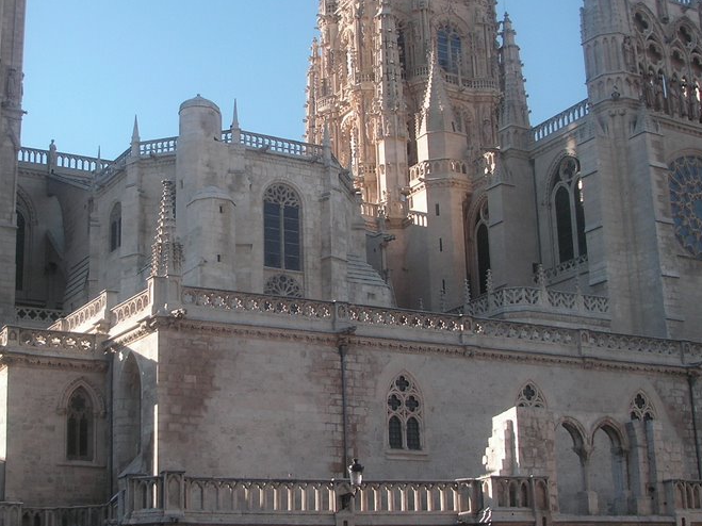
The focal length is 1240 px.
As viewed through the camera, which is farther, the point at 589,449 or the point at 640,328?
the point at 640,328

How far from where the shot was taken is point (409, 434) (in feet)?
98.9

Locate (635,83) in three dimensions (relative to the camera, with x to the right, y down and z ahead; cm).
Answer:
(1028, -650, 4522)

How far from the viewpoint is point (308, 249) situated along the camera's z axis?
140ft

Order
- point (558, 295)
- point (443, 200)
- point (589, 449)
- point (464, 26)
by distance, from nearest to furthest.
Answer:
1. point (589, 449)
2. point (558, 295)
3. point (443, 200)
4. point (464, 26)

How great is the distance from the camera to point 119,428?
28928 millimetres

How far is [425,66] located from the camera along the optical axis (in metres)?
64.4

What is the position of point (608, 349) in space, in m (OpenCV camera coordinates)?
(7.03, 2.37, 34.29)

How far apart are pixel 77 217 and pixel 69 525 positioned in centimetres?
2021

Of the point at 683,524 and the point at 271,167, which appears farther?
the point at 271,167

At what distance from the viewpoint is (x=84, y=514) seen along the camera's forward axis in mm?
27742

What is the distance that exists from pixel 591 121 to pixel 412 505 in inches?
932

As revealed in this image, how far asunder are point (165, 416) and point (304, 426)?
3462 mm

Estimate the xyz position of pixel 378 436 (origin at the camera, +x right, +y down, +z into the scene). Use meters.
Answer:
(0.65, 4.09, 29.50)

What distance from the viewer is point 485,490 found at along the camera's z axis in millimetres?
24612

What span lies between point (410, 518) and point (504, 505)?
72.1 inches

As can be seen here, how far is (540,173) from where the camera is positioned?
157 ft

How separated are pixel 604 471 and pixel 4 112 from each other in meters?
23.2

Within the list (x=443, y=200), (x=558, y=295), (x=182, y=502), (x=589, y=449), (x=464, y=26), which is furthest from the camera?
(x=464, y=26)

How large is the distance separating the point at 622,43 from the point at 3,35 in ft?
73.1

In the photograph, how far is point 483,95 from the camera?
6487 centimetres

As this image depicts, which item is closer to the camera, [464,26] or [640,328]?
[640,328]

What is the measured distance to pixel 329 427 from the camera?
28797 millimetres
